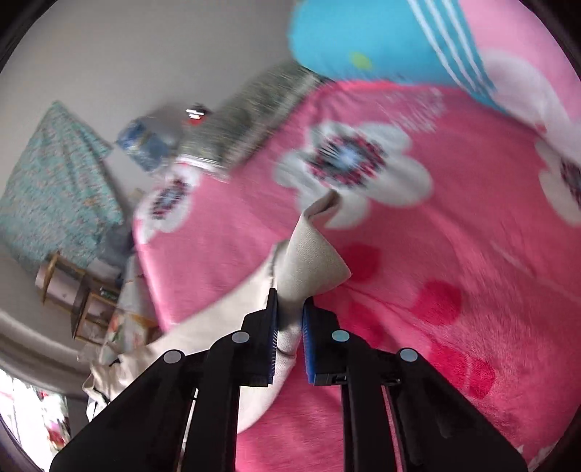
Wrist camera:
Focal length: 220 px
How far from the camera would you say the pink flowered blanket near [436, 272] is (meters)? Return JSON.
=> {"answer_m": 0.166}
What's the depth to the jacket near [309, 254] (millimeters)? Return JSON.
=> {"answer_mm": 129}
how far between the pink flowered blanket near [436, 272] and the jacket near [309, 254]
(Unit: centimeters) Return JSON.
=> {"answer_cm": 12.7}
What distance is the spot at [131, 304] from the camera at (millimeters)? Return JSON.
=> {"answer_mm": 423}
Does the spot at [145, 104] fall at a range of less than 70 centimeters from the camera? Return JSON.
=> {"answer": false}
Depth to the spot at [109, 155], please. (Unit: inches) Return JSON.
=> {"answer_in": 47.0}
